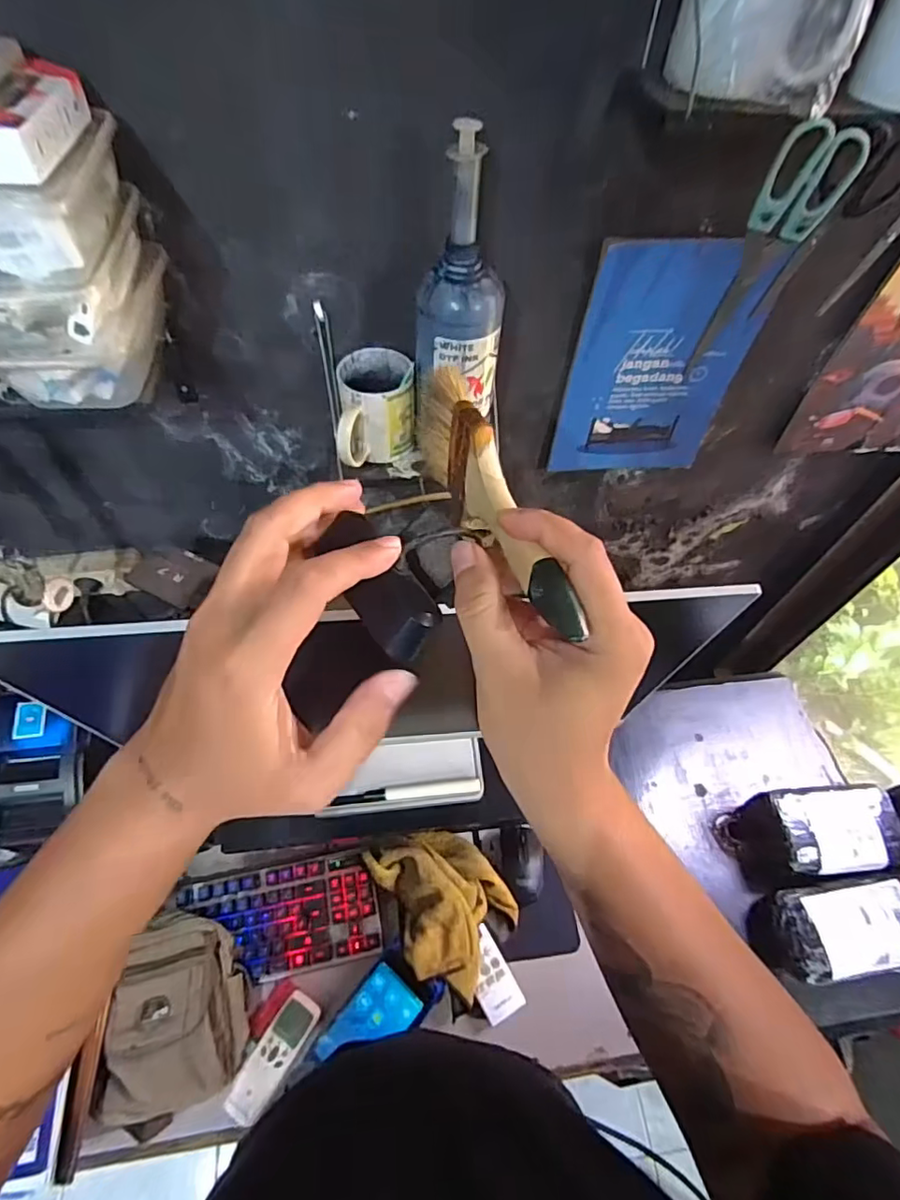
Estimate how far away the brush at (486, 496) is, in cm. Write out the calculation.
Edge pixels: (434, 370), (575, 643)
Physical size across the line of sight ≈ 16.2 cm
Size in the image = √((575 - 434)² + (643 - 370)²) = 307 px
Focal length ≈ 570 px
Distance = focal length × physical size / size in the image = 570 × 16.2 / 307 = 30.1 cm
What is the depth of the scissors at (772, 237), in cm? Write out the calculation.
Edge pixels: (860, 126), (685, 375)
Physical size across the line of sight ≈ 25.8 cm
Size in the image = √((860 - 685)² + (375 - 126)²) = 304 px
Distance = focal length × physical size / size in the image = 570 × 25.8 / 304 = 48.4 cm
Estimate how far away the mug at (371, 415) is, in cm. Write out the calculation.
Edge pixels: (375, 347), (375, 465)
Physical size across the line of sight ≈ 12.9 cm
Size in the image = 465 - 347 = 118 px
Distance = focal length × physical size / size in the image = 570 × 12.9 / 118 = 62.3 cm
